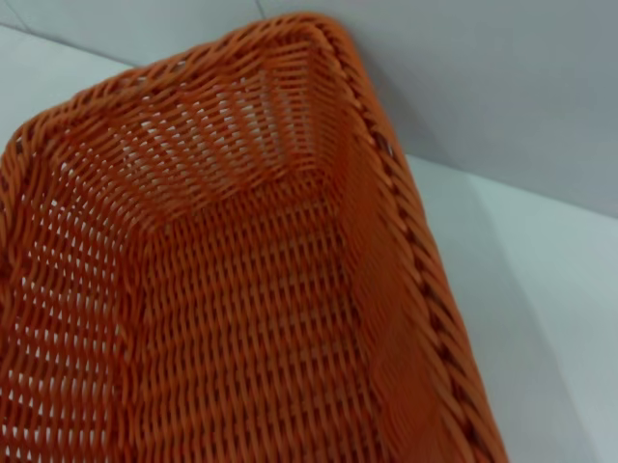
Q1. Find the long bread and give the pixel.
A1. not in the image

Q2. What distance is the basket at (241, 318) from the camera at, in millimetres? No need to be exact. Spell it out.
A2. three hundred ten millimetres

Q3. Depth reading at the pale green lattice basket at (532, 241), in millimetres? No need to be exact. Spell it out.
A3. pale green lattice basket not visible

Q4. How much distance lies between the spot at pixel (555, 311) and the spot at pixel (117, 385), point to point, in millimetres? No need to be exact. Spell it out.
A4. two hundred twenty-two millimetres

